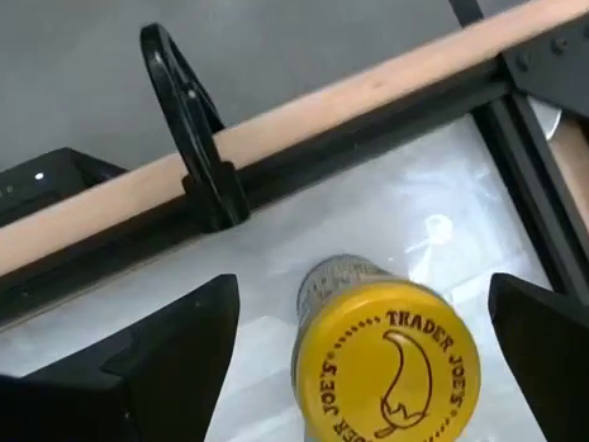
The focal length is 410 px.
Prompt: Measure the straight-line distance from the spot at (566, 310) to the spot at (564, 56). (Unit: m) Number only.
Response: 0.179

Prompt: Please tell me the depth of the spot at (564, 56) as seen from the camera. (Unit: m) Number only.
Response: 0.197

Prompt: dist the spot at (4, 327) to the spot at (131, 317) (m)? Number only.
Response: 0.060

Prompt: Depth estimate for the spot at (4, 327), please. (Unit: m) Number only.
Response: 0.212

